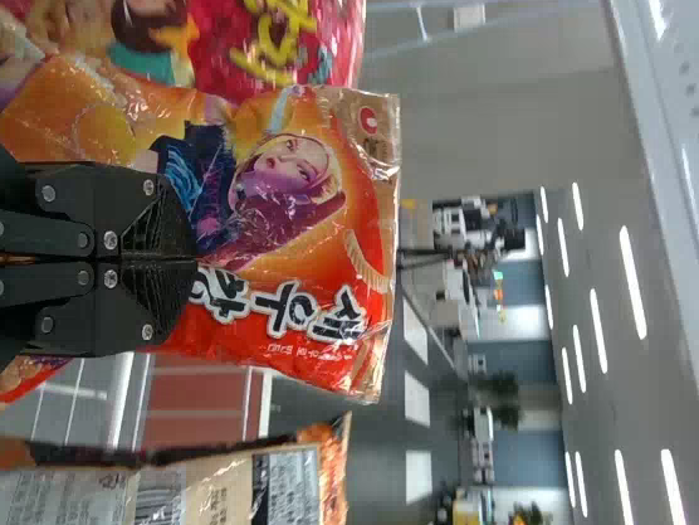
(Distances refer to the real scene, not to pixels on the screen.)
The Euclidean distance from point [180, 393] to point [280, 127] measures 22.4 centimetres.
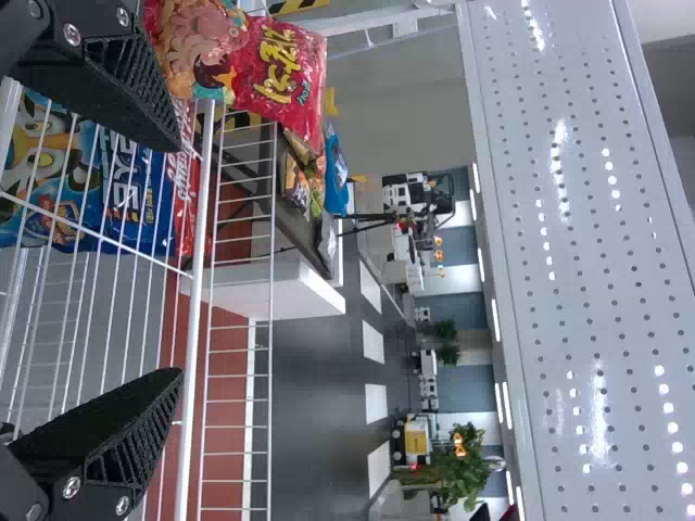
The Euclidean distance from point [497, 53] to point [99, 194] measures 48.8 centimetres.
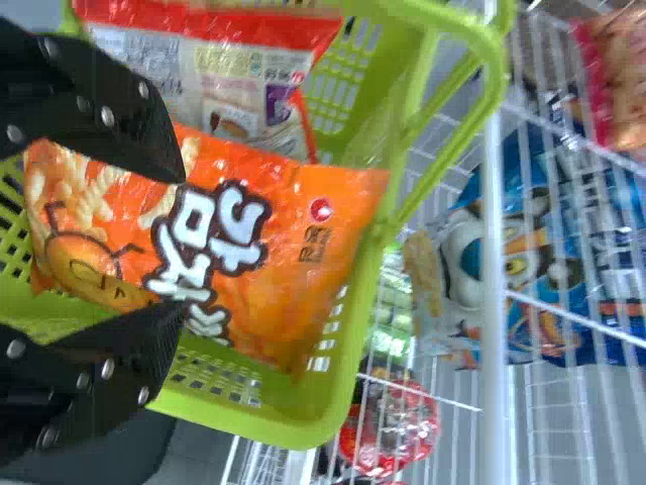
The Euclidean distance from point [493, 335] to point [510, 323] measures 21.6 centimetres.
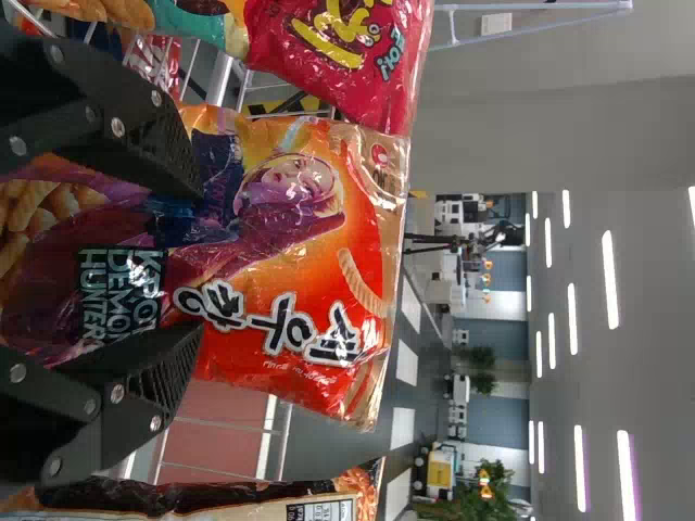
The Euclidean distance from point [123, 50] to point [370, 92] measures 15.8 centimetres.
